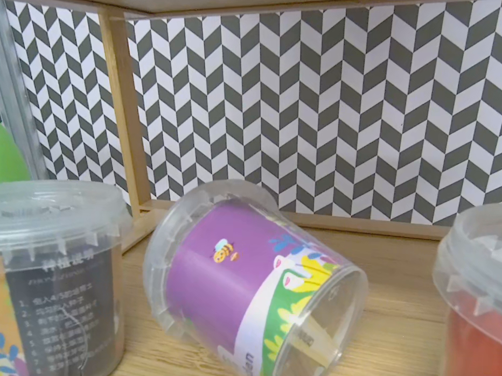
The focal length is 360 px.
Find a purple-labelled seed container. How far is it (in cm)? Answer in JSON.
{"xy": [250, 287], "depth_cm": 12.6}
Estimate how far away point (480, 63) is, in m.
0.373
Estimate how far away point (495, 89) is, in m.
0.378
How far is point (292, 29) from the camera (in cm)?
41.1
